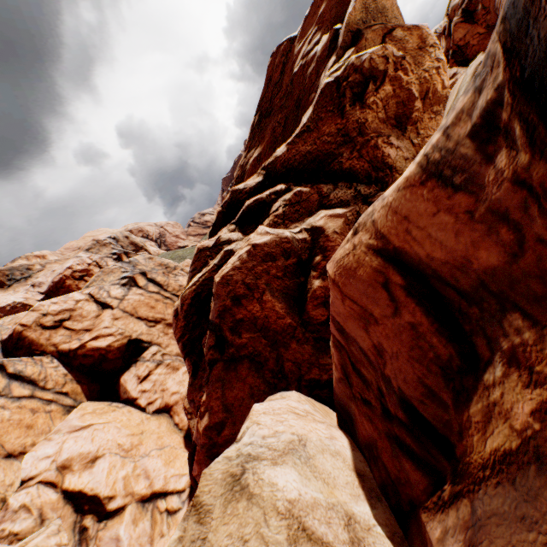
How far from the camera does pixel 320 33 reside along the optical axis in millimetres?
15703

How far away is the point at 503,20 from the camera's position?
3273 mm

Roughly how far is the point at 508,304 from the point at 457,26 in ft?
110

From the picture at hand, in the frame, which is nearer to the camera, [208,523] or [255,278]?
[208,523]

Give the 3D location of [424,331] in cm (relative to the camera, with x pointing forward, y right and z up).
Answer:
(424, 234, -89)

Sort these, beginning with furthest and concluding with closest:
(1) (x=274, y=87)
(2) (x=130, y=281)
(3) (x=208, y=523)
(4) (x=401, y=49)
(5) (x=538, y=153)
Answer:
1. (2) (x=130, y=281)
2. (1) (x=274, y=87)
3. (4) (x=401, y=49)
4. (3) (x=208, y=523)
5. (5) (x=538, y=153)

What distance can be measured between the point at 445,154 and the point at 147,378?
2445 cm

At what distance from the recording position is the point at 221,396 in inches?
361

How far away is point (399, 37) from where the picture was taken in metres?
12.4

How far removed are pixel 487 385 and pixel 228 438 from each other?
795 cm

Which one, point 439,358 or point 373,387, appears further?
point 373,387

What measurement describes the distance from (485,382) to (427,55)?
46.6 feet

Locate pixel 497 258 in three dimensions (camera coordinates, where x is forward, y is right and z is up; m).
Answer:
(3.35, 2.74, 0.18)

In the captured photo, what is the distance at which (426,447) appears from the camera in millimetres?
4160

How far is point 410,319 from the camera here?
175 inches

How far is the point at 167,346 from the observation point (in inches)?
1017

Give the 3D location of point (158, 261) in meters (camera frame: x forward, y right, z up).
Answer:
(35.72, -15.01, 1.51)

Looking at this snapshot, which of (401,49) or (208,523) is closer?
(208,523)

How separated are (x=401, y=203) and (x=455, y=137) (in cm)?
115

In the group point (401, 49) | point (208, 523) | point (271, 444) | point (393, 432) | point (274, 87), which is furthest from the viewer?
point (274, 87)

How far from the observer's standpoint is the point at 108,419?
18719mm

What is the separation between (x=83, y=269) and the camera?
211 feet

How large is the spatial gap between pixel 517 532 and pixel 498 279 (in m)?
2.50
